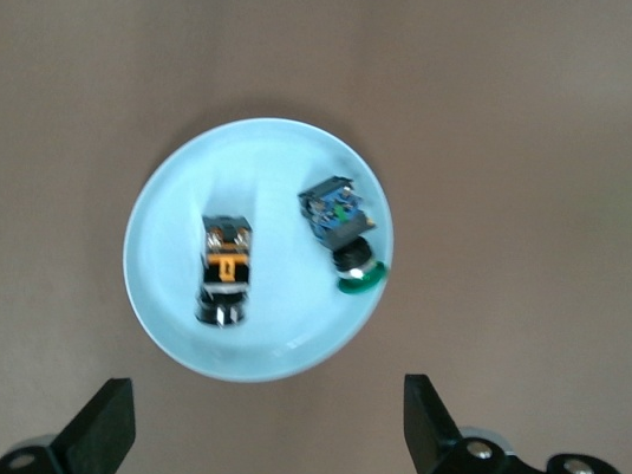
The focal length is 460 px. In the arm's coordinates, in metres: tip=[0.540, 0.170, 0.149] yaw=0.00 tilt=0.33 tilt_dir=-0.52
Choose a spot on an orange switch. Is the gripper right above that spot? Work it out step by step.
Orange switch: at (226, 268)
Spot straight below the gripper: (224, 264)
Offset right in the picture ≈ 0.001 m
Offset up in the picture ≈ -0.004 m
Picture right, in the arm's axes = (cos(yaw), sin(yaw)) = (cos(0.00), sin(0.00)) = (1.000, 0.000)
Picture up, in the arm's axes = (-sin(yaw), cos(yaw)) = (0.000, 1.000)
Move = offset right × picture right + offset up × picture up = 0.001 × (1.000, 0.000) + (-0.004) × (0.000, 1.000) = (0.001, -0.004) m
New position = tip + move = (0.540, 0.170) + (0.001, -0.004) = (0.541, 0.166) m
Distance to move = √(0.001² + (-0.004)²) = 0.004 m
Lined up (within 0.02 m)? 0.004 < 0.02, so yes
